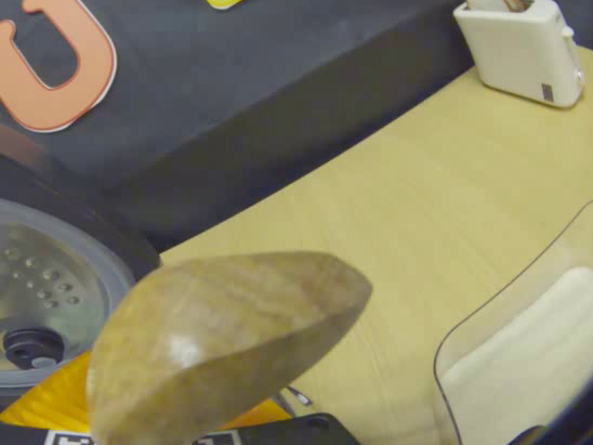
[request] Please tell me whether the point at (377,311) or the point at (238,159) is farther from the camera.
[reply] The point at (238,159) lies farther out.
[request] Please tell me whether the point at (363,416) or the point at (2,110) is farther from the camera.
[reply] The point at (2,110) lies farther out.
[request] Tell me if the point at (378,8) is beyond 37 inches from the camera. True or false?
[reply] false
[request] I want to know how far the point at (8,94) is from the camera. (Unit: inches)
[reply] About 20.4 inches.
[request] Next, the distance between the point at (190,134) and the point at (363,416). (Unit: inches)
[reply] My estimate is 22.9 inches.
